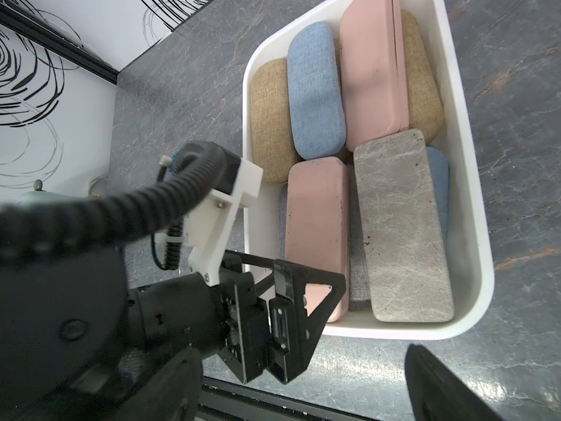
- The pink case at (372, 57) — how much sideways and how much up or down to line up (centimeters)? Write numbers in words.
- Right: seven centimetres, up: eleven centimetres
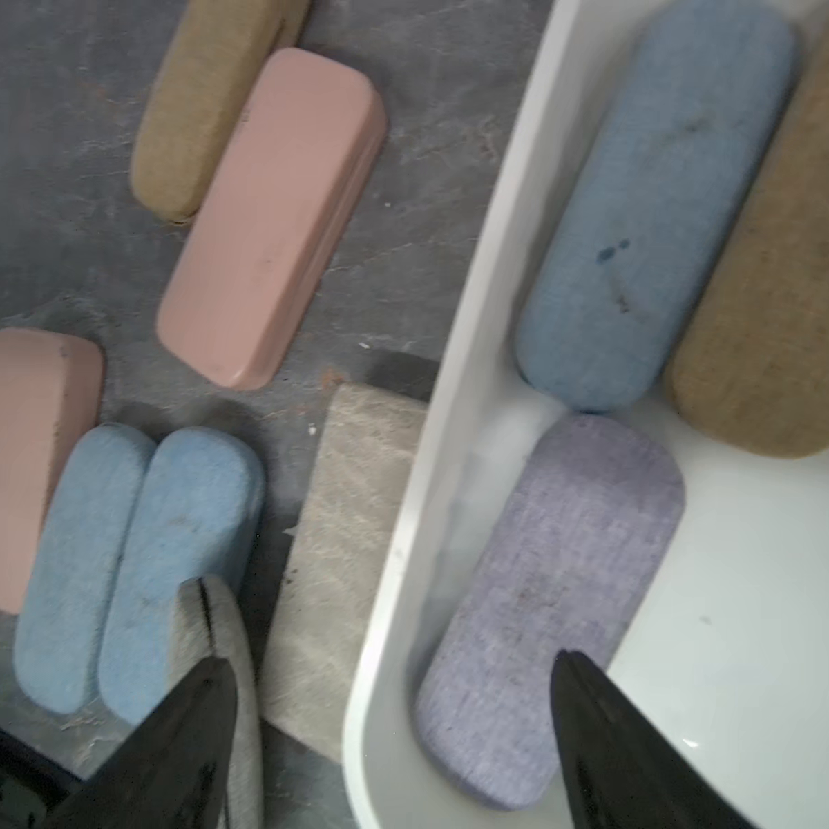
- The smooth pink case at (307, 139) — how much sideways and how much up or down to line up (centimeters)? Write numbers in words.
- Left: five centimetres, up: ten centimetres
